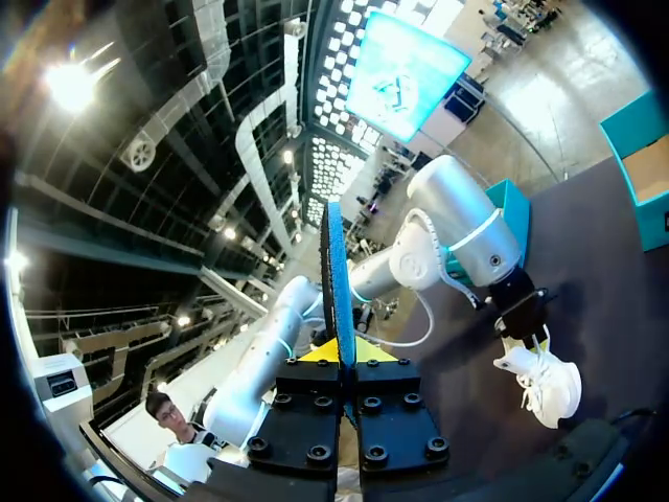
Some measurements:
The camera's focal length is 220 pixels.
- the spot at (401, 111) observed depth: 1.4 meters
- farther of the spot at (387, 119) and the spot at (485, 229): the spot at (387, 119)
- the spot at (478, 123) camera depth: 3.5 meters
